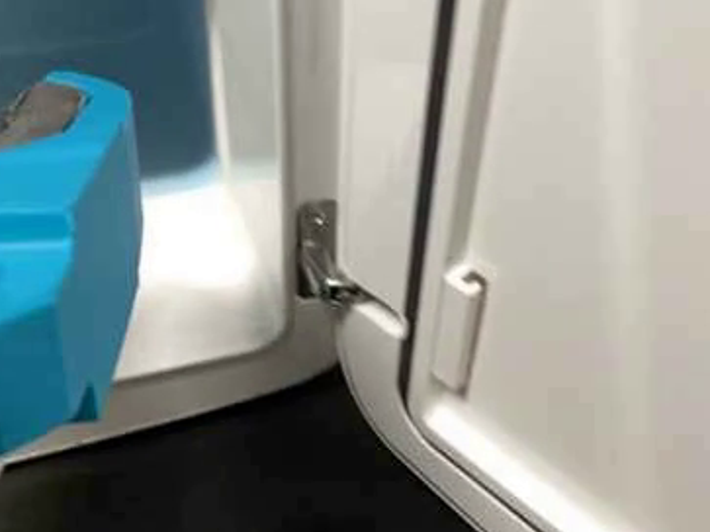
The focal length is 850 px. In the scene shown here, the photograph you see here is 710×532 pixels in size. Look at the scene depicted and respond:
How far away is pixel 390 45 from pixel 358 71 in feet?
0.047

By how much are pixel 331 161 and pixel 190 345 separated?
73 millimetres

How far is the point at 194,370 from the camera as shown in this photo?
0.809ft

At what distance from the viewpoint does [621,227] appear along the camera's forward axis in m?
0.154

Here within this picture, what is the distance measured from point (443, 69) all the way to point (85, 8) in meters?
0.254

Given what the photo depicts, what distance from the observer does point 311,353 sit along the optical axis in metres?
0.258

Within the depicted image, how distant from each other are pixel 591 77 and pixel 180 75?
0.238 metres

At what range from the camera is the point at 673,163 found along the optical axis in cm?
14.0

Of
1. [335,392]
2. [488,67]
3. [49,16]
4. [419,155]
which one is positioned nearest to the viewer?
[488,67]

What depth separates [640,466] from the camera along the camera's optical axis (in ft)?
0.574

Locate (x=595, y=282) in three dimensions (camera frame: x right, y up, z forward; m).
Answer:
(0.046, -0.003, 0.164)

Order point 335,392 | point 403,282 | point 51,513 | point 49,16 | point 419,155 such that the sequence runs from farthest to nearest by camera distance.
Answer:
point 49,16 → point 335,392 → point 51,513 → point 403,282 → point 419,155

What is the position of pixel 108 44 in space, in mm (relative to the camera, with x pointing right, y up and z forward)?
(-110, 99, 377)

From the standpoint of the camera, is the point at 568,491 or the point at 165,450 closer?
the point at 568,491

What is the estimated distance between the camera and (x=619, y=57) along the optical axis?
140 millimetres

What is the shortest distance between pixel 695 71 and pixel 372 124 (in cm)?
7.5

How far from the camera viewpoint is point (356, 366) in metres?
0.238

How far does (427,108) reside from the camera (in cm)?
17.2

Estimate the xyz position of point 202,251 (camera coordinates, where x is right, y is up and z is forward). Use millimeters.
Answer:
(-50, 5, 277)

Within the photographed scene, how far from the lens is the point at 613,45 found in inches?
5.48

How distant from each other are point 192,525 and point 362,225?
95 mm

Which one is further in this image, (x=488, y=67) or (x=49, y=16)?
(x=49, y=16)

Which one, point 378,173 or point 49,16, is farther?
point 49,16
